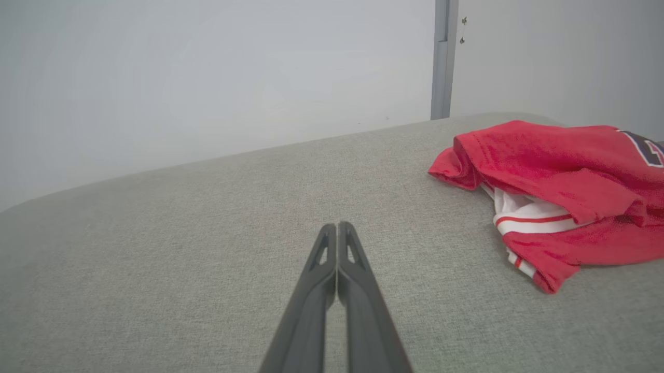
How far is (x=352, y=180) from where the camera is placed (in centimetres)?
30.1

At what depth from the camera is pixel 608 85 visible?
0.66 m

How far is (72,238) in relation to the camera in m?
0.32

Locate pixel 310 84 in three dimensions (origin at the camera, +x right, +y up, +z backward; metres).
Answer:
(-0.046, 0.225, -0.567)

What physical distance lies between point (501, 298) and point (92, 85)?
773 millimetres

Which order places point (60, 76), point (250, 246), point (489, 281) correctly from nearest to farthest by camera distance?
1. point (489, 281)
2. point (250, 246)
3. point (60, 76)

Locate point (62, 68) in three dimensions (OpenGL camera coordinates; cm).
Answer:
(-55.4, 24.4, -49.8)

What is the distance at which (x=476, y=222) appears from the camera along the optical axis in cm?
22.2

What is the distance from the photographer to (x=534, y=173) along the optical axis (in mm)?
211

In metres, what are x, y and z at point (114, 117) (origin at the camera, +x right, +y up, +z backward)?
(-0.490, 0.156, -0.566)

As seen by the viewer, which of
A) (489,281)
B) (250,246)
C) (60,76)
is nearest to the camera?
(489,281)

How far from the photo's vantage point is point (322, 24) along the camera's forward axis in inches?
19.84

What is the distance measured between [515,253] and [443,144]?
0.645ft

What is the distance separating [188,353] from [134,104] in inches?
23.06

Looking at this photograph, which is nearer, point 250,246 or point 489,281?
point 489,281

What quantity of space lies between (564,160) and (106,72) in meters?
0.76

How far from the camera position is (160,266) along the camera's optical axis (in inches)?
9.52

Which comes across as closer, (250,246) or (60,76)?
(250,246)

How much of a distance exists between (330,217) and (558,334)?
0.600 ft

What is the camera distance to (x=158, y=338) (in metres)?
0.19

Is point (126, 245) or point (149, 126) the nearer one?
point (126, 245)

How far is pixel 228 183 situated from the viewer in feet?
1.16

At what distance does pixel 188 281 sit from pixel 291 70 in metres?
0.47
